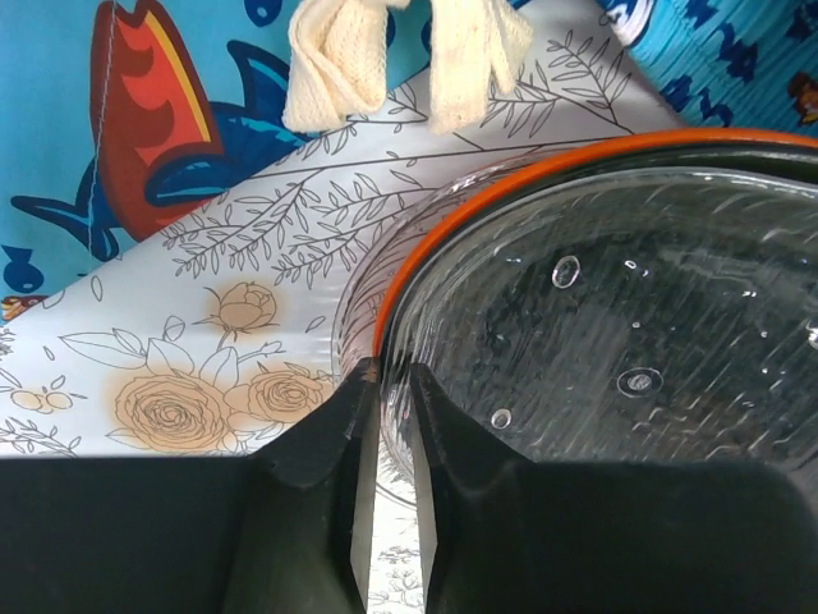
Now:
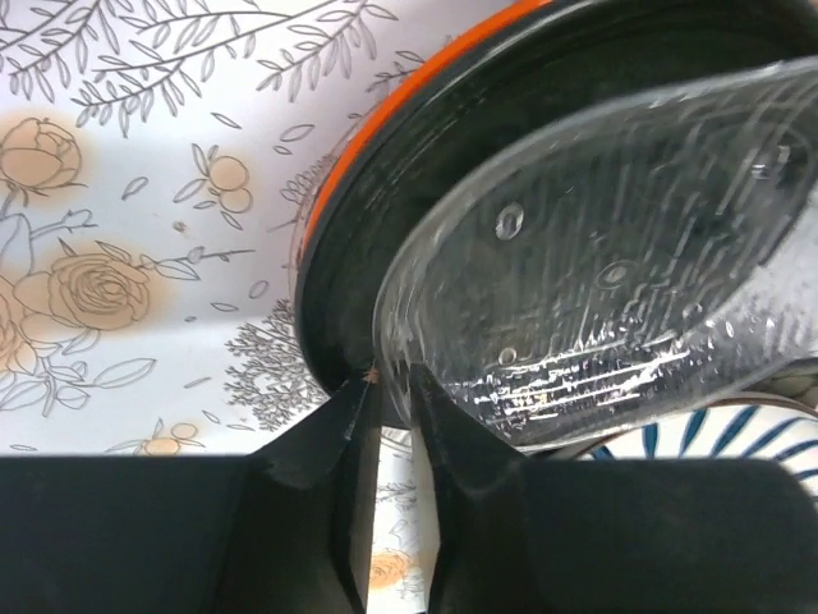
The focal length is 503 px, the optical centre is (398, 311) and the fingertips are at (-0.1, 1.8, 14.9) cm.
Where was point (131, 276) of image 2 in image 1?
[309, 385]
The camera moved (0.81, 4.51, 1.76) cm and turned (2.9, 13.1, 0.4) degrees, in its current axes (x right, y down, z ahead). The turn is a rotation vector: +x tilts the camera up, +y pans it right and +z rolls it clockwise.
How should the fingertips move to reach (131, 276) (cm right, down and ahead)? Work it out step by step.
Same point in image 1: (309, 385)
Lens distortion: small
Corrected for the turn = (309, 385) rotated by (-2.9, -13.1, -0.4) degrees = (182, 419)
Parallax in y = 419 - 276 = 143 px
Pixels from centre = 419 - 311 = 108 px
Depth = (focal length * move down - pixels from centre * move ahead) / parallax = (503 * 4.51 - 108 * 1.76) / 143 = (2268.53 - 190.08) / 143 = 2078.45 / 143 = 14.5 cm
Right of the camera = (x - centre x) * depth / focal length = (131 - 398) * 14.5 / 503 = -7.7 cm
Down from the camera = (y - centre y) * depth / focal length = (276 - 311) * 14.5 / 503 = -1.0 cm
Offset = (right, down, depth) - fingertips = (-7.7, -1.0, 14.5) - (-0.1, 1.8, 14.9) = (-7.6, -2.8, -0.4) cm
Between the fingers? no
